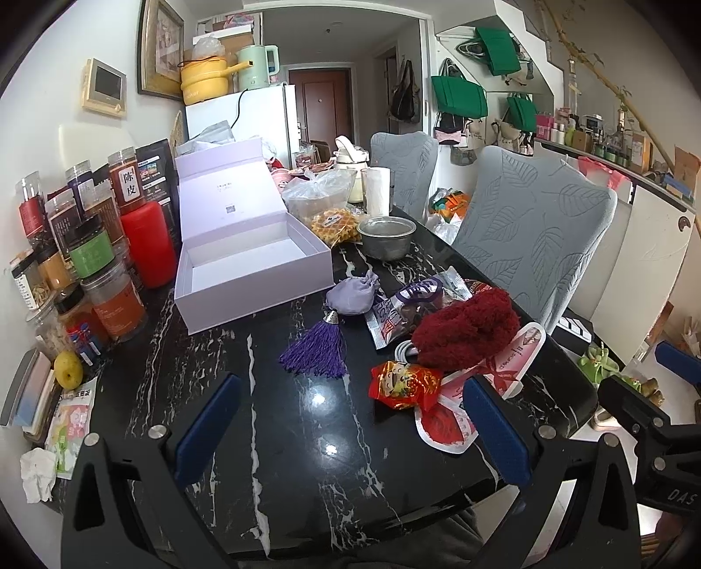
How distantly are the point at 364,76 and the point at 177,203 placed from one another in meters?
3.570

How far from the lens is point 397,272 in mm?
414

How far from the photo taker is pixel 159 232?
1.271 ft

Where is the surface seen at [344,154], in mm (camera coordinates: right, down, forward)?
(-11, -373, 640)

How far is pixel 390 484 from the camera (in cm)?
16.8

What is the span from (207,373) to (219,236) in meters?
0.305

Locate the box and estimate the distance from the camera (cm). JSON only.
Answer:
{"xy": [246, 258], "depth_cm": 47.5}

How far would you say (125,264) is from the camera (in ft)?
1.073

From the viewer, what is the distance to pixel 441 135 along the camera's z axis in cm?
168.6

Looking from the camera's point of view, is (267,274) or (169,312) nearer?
(267,274)

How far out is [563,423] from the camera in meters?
0.180

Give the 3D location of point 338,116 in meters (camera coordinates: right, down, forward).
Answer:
(-0.149, -2.673, 3.351)

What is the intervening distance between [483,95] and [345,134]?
2.524 m

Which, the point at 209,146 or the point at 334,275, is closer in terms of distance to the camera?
the point at 334,275

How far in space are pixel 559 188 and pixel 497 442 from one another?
2.115 feet

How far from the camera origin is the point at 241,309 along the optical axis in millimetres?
335

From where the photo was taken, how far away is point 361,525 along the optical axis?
0.463 feet
